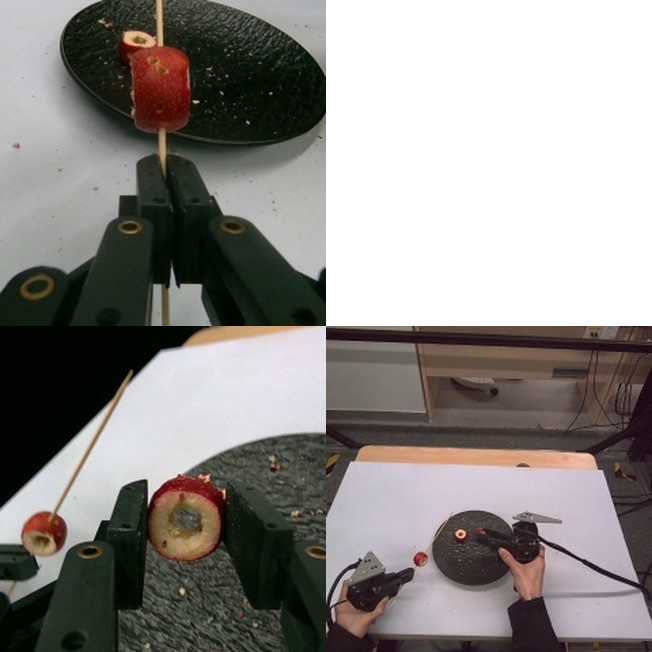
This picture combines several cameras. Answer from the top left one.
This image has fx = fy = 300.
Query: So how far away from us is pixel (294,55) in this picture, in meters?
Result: 0.268
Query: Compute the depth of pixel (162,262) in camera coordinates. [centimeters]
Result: 7.9
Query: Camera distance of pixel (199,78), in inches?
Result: 9.3
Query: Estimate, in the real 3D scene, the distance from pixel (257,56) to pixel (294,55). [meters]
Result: 0.030
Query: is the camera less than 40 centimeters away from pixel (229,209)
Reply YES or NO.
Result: YES
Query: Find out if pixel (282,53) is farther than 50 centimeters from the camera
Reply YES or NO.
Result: NO
